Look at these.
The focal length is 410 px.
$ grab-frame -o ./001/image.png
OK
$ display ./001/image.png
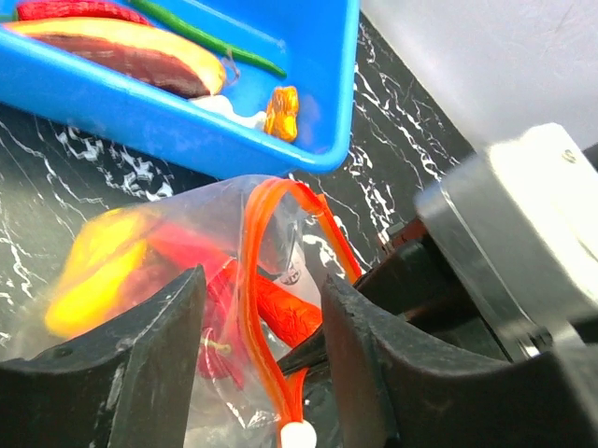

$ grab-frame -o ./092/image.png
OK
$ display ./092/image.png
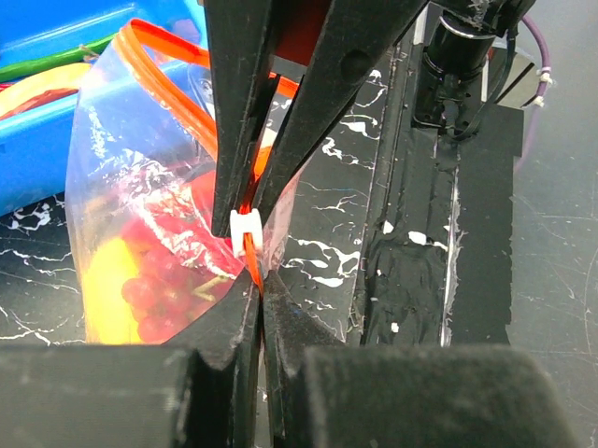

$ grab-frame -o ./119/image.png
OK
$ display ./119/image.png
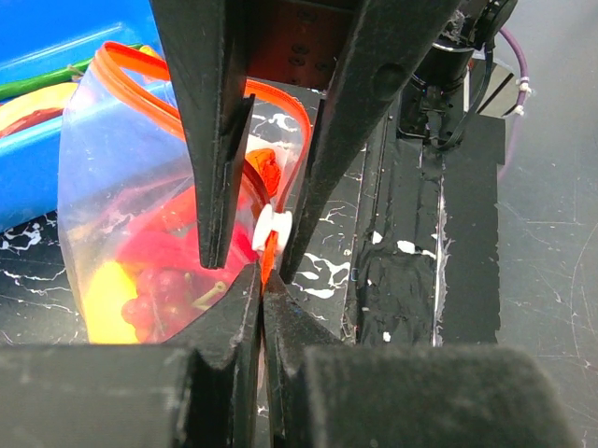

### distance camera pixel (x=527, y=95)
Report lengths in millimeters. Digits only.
485

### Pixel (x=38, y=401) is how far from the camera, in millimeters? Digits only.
29

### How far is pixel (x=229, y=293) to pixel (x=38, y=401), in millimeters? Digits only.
87

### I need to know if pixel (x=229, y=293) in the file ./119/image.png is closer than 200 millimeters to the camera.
Yes.

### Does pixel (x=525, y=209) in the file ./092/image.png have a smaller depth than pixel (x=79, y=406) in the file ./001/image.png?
No.

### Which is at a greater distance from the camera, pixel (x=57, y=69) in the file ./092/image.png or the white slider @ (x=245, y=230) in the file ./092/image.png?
pixel (x=57, y=69) in the file ./092/image.png

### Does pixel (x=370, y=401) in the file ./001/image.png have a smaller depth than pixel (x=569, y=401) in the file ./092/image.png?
Yes.

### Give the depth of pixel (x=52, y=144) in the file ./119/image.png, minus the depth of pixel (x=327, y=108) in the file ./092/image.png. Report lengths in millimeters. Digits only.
187

